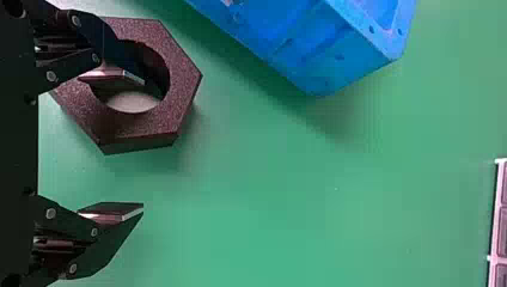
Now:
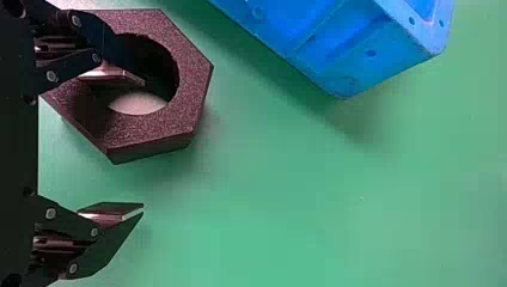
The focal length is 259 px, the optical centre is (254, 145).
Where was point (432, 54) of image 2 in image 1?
[390, 60]
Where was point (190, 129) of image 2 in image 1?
[175, 129]
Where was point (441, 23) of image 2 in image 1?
[400, 32]
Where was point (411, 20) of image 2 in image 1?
[371, 29]
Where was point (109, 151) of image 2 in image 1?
[103, 145]
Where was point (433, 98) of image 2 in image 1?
[404, 97]
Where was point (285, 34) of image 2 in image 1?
[263, 38]
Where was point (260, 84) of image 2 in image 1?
[241, 84]
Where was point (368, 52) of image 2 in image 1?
[337, 56]
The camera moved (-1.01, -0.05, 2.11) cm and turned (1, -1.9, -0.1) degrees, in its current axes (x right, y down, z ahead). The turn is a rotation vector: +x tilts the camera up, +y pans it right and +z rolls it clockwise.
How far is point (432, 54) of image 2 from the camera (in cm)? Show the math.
In image 1: (390, 60)
Lens distortion: small
Without the rotation = (390, 60) rotated by (-1, 1.9, 0.1) degrees = (400, 64)
Shift in x = 400 - 432 = -32 px
Pixels from centre = 400 - 254 = 146 px
Depth = (focal length * move right - pixels from centre * move ahead) / shift = (259 * (-1.01) - 146 * 2.11) / (-32) = (-261.59 - 308.06) / (-32) = -569.65 / (-32) = 17.8 cm
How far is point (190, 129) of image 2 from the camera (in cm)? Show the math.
In image 1: (175, 129)
Lens distortion: small
Without the rotation = (175, 129) rotated by (-1, 1.9, 0.1) degrees = (184, 134)
Shift in x = 184 - 190 = -6 px, too small to triangulate
Depth ~ 15.5 cm
